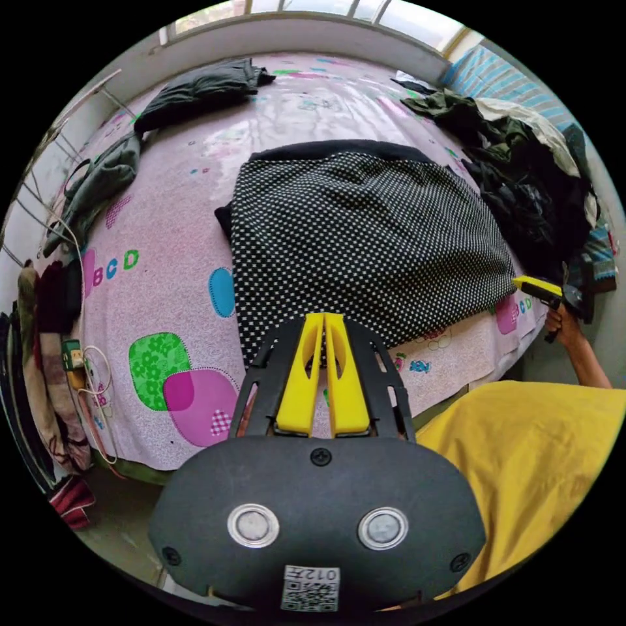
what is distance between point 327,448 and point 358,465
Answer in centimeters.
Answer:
1.1 centimeters.
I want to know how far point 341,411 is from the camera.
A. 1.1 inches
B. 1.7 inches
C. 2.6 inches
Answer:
C. 2.6 inches
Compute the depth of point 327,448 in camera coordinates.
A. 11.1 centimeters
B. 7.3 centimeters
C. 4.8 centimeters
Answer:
C. 4.8 centimeters
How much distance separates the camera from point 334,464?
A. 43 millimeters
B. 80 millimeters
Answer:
A. 43 millimeters
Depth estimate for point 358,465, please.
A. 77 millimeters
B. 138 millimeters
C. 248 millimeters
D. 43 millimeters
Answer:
D. 43 millimeters
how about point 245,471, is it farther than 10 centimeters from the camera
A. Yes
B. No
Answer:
B. No
